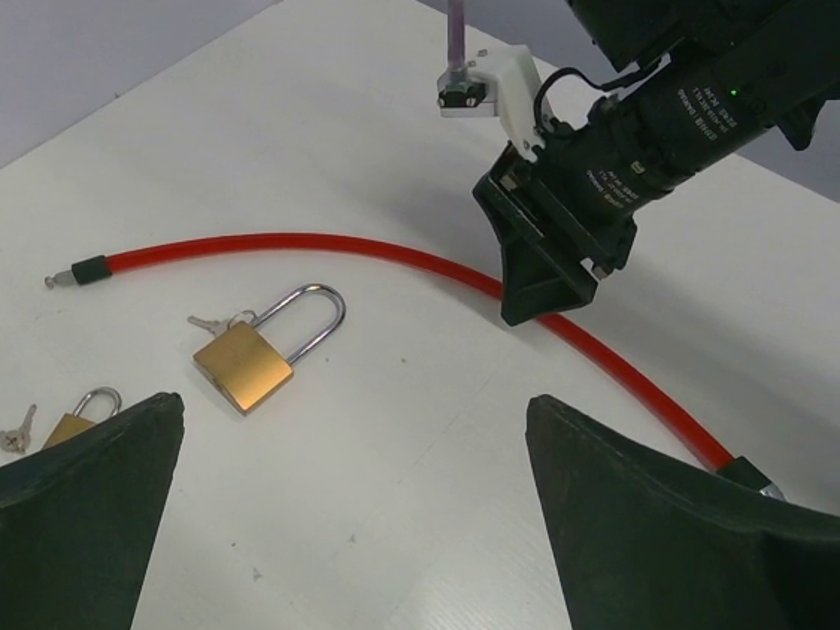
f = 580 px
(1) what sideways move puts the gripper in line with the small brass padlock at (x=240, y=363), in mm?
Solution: left: 82 millimetres
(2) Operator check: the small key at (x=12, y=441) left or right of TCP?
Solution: left
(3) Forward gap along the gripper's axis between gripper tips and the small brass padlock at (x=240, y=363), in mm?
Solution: approx. 160 millimetres
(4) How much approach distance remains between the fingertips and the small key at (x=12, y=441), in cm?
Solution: approx. 11 centimetres
